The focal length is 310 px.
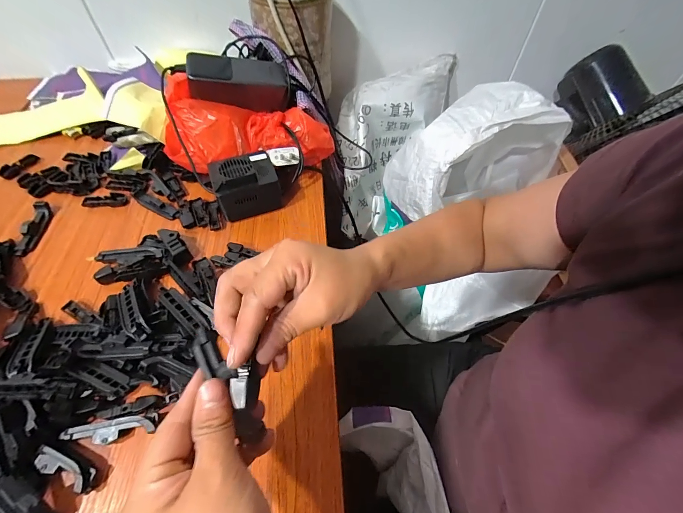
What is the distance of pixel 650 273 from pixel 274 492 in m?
0.291

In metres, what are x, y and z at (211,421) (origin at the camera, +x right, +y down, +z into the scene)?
(-0.069, 0.088, 0.166)

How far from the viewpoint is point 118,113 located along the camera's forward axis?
0.415 metres

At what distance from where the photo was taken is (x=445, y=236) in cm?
29.9

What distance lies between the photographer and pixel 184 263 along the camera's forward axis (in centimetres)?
36.0

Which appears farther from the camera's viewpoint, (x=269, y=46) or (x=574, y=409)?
(x=269, y=46)

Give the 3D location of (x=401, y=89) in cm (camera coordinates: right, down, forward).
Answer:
(11.4, -31.7, 58.4)

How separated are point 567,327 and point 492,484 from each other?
163 millimetres

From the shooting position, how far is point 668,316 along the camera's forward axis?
6.37 inches

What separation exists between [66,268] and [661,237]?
1.749 ft

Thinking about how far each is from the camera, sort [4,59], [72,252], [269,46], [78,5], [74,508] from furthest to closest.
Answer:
1. [4,59]
2. [78,5]
3. [269,46]
4. [72,252]
5. [74,508]

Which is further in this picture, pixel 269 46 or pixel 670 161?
pixel 269 46

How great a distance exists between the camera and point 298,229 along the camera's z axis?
39.6 cm

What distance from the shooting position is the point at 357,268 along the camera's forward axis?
214mm

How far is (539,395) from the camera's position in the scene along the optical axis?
0.209 meters

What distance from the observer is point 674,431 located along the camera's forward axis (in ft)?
0.480

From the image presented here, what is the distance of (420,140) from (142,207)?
0.389 meters

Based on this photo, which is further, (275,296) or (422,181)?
(422,181)

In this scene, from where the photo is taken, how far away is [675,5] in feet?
1.982

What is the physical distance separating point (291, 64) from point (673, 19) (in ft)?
2.585

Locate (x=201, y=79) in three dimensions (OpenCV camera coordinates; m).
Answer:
(-0.180, -0.229, 0.398)

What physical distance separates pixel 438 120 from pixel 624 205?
0.977ft

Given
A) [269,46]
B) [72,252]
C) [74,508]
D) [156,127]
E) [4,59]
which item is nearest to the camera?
[74,508]
